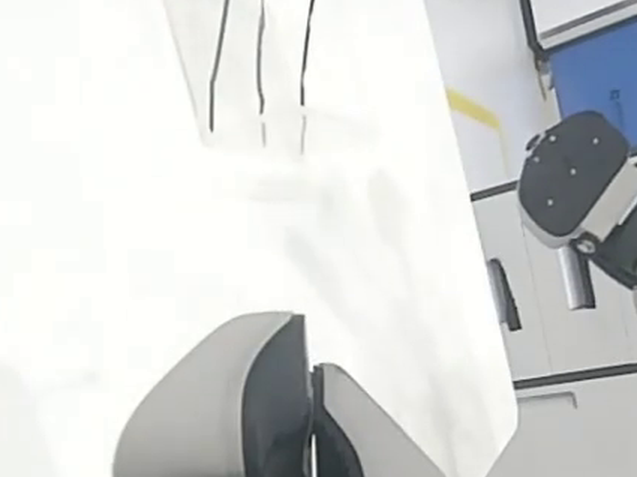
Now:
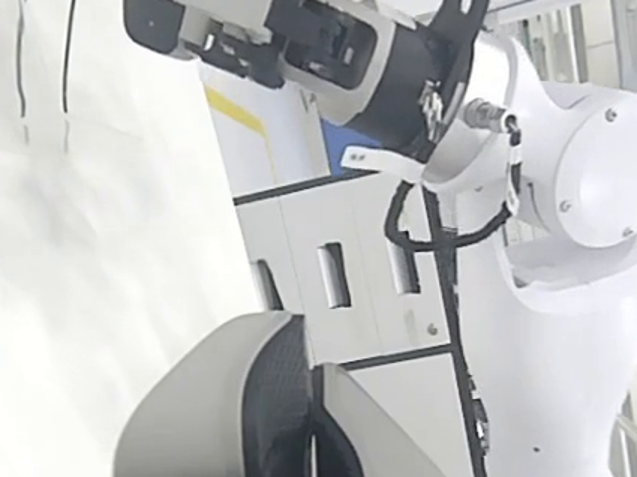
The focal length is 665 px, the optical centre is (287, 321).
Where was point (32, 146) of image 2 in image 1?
[269, 147]
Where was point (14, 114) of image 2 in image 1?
[252, 114]
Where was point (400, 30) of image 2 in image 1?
moved
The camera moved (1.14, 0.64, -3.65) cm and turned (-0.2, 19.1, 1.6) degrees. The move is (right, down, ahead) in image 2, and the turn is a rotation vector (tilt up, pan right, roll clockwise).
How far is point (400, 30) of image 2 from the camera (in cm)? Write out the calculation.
Match in image 1: it moved, so can't triangulate
Depth: about 28.3 cm
